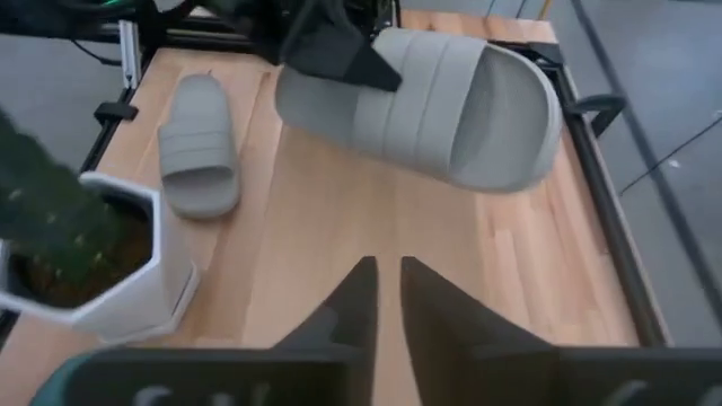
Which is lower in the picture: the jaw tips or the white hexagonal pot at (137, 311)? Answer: The white hexagonal pot at (137, 311).
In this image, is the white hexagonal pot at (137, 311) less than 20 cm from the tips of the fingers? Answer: No.
